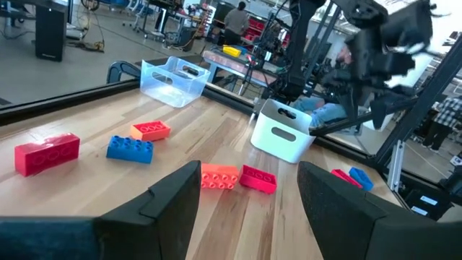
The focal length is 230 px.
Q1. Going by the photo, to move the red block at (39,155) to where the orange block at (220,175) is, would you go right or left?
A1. Right

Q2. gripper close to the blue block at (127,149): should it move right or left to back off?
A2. Right

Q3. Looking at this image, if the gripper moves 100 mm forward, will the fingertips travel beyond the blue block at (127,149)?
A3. No

